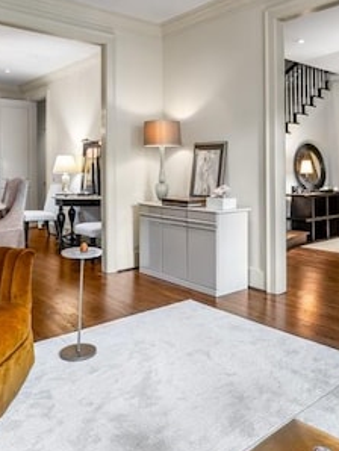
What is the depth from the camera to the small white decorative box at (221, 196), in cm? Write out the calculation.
Edges: (205, 199), (236, 199)
Actual span across the view ≈ 31.0 cm
Span in pixels = 236 − 205 = 31 px
Focal length ≈ 440 px
Distance = focal length × actual span / span in pixels = 440 × 31.0 / 31 = 440.0 cm
